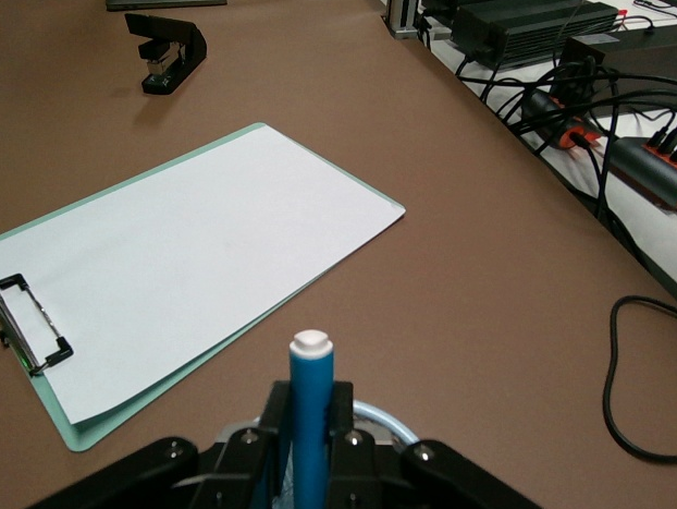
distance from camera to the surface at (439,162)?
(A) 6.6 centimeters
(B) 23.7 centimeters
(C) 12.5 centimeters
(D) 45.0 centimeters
D
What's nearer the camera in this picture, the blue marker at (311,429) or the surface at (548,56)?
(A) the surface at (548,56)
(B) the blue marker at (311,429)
B
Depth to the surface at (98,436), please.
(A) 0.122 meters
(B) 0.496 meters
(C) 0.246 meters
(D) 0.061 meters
C
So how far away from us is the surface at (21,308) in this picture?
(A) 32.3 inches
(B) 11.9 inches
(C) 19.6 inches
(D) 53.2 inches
B
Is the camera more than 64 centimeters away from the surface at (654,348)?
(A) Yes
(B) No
B
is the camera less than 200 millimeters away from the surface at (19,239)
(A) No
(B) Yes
A
